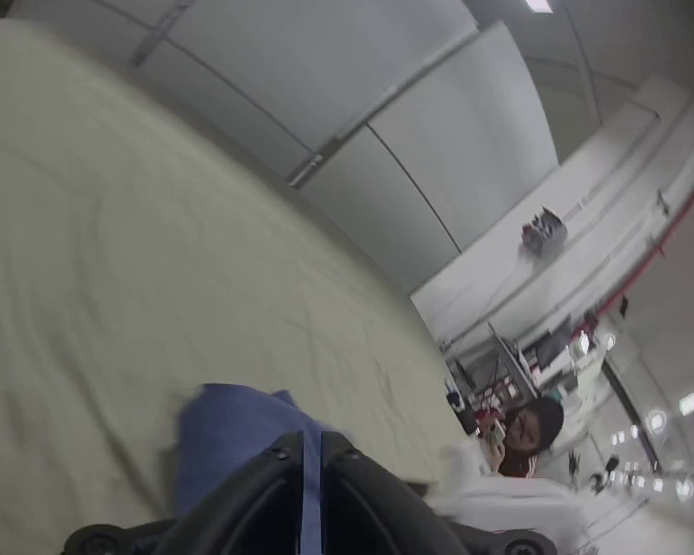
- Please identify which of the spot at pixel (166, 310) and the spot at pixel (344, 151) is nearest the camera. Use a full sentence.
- In the comparison between the spot at pixel (166, 310) and the spot at pixel (344, 151), the closer to the camera is the spot at pixel (166, 310).
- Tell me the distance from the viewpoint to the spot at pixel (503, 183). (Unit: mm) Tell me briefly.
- The spot at pixel (503, 183) sits 1799 millimetres from the camera.
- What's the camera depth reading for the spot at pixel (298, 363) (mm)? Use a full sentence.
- The image puts the spot at pixel (298, 363) at a depth of 366 millimetres.
